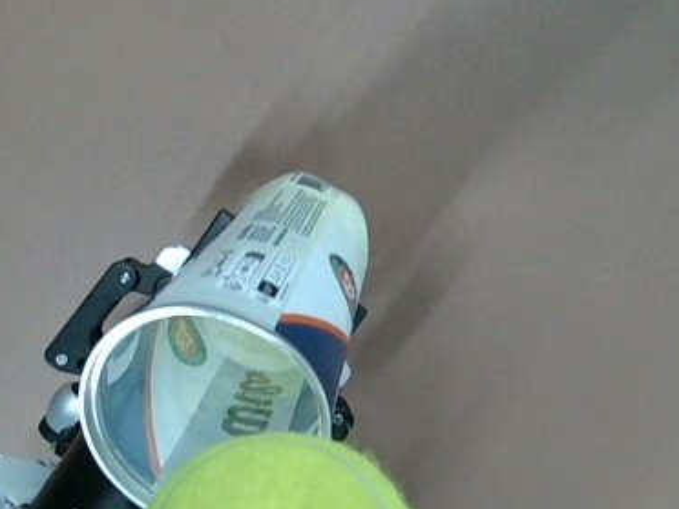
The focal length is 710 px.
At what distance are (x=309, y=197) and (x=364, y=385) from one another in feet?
0.548

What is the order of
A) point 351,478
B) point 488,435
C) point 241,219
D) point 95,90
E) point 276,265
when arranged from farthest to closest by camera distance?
point 488,435, point 95,90, point 241,219, point 276,265, point 351,478

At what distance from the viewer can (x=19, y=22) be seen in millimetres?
402

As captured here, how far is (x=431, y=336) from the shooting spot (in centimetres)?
42.8

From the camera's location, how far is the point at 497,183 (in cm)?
40.2

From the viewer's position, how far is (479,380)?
0.432 m

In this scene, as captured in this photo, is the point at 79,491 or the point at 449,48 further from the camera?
the point at 449,48

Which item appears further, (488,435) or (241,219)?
(488,435)

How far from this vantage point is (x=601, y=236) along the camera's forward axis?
40.4 cm

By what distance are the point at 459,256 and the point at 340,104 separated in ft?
0.360

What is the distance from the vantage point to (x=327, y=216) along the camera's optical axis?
0.302 m

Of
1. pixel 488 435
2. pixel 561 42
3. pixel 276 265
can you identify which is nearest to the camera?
pixel 276 265

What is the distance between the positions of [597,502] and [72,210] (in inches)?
14.92

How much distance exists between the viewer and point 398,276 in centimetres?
42.0

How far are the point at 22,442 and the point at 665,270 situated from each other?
1.406ft

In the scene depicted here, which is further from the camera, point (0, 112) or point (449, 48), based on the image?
point (0, 112)

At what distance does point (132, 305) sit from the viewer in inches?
12.57

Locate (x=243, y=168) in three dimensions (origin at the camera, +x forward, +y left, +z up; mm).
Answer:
(412, 55, 49)

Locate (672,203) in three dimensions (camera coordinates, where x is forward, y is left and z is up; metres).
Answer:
(0.396, -0.184, 0.028)

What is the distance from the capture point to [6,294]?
0.446 meters

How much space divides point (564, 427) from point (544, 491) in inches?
1.86

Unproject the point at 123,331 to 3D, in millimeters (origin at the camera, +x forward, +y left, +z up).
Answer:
(187, 58, -21)

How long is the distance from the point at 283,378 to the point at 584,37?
0.245 metres
